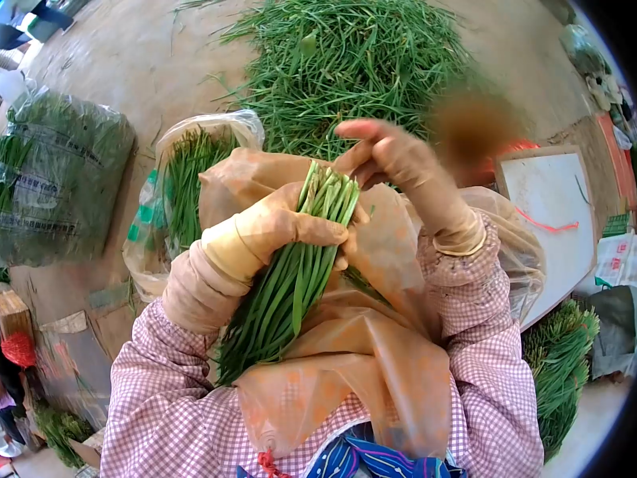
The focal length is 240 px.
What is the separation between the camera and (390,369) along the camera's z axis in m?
0.190

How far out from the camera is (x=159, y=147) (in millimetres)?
610

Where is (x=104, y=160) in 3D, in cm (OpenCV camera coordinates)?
(-67.7, -26.1, 52.7)

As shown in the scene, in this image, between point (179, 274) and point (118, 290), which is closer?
point (179, 274)

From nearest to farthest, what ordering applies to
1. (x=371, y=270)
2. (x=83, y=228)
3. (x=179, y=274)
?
(x=179, y=274) → (x=371, y=270) → (x=83, y=228)

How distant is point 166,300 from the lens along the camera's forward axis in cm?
21.8

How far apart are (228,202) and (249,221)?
0.091m

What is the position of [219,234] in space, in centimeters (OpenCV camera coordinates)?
(-9.0, -0.4, 20.9)

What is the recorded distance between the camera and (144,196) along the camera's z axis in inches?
24.68

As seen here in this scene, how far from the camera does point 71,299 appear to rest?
0.682 m

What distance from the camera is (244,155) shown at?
0.294 m

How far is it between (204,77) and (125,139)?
0.375 m

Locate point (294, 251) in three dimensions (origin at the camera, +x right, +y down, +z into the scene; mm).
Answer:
(-22, 11, 227)

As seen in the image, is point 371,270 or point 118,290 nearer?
point 371,270

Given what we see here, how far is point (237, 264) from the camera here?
21.7 centimetres

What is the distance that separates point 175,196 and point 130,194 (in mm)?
219

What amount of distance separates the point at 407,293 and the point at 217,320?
28.1 centimetres

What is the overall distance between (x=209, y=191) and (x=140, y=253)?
1.733 ft

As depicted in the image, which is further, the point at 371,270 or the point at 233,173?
the point at 371,270

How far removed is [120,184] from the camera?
68.4cm

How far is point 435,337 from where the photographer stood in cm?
32.4

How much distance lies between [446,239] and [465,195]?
0.581 feet

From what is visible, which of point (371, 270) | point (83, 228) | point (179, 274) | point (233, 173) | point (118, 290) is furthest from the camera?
point (118, 290)
